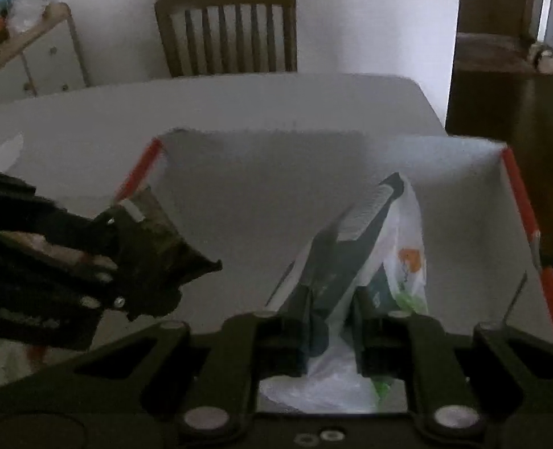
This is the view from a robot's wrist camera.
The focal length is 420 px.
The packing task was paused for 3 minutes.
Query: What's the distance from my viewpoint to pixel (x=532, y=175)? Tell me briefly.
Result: About 59.5 inches.
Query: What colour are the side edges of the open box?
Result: The side edges of the box are red.
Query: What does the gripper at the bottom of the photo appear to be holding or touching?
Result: The gripper appears to be touching a plastic package between its fingers.
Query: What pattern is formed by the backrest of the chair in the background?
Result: A row of vertical slats.
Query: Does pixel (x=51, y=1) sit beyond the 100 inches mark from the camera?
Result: no
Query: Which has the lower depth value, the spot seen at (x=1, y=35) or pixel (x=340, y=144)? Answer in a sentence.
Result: Pixel (x=340, y=144) is the nearer one.
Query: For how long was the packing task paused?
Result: 3 minutes
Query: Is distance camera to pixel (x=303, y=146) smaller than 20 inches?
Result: yes
